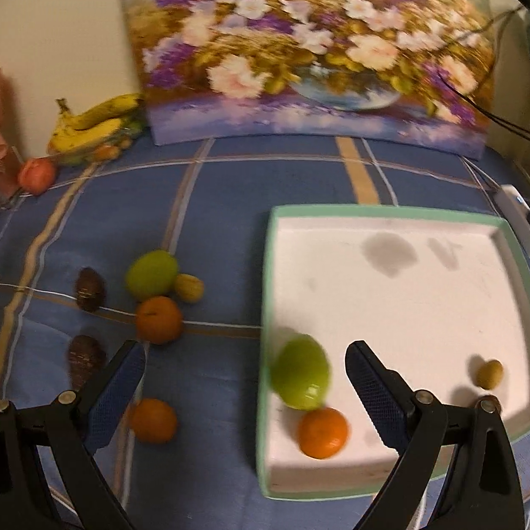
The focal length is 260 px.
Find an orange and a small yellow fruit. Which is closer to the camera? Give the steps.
Orange: at (159, 320), depth ≈ 18.7 cm
Small yellow fruit: at (188, 288), depth ≈ 21.2 cm
Comparison: 18.7 < 21.2
Answer: orange
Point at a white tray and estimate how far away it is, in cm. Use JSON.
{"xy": [392, 211], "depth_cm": 21.3}
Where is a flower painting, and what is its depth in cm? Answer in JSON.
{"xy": [312, 61], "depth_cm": 25.9}
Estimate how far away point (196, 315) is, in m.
0.215
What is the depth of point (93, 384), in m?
0.072
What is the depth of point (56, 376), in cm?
19.4
